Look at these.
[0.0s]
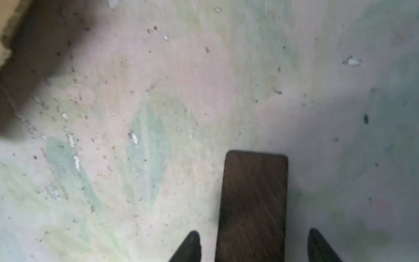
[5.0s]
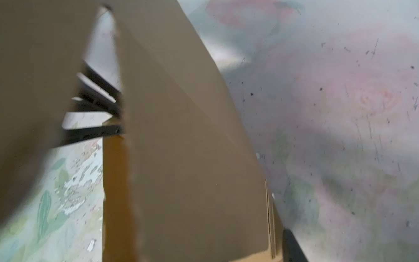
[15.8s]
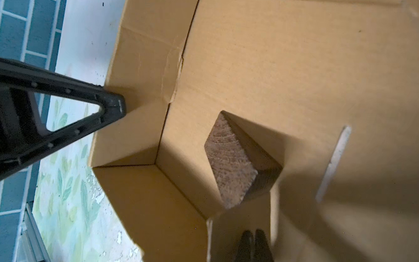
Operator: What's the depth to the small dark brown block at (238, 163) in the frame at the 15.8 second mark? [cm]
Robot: 11.2 centimeters
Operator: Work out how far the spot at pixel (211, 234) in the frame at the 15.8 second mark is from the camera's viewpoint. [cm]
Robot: 7.8 centimeters
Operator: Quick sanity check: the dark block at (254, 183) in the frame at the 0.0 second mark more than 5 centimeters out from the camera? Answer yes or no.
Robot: Yes
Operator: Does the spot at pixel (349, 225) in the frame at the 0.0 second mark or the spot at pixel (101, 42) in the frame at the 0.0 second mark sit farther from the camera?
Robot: The spot at pixel (101, 42) in the frame at the 0.0 second mark
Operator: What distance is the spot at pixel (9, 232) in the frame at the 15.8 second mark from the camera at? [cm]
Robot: 60.8 centimeters
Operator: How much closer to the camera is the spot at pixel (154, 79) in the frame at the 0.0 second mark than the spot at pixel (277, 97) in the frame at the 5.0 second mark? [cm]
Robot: 14.0 centimeters
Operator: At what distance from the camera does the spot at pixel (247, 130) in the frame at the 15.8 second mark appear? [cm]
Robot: 13.3 centimeters
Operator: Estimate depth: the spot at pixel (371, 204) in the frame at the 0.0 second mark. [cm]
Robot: 8.4 centimeters
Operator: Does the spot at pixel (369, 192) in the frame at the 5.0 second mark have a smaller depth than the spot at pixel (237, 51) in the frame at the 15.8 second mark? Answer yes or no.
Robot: No
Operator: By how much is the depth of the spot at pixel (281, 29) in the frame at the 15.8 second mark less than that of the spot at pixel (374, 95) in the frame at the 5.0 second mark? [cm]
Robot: 8.2 centimeters
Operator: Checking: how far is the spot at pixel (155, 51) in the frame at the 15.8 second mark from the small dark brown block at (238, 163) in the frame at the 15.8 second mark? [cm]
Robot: 11.2 centimeters
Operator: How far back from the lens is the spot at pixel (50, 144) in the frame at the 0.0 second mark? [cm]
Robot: 14.4 centimeters
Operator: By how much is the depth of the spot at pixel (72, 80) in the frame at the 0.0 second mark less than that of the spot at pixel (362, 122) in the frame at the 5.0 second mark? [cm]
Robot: 6.5 centimeters
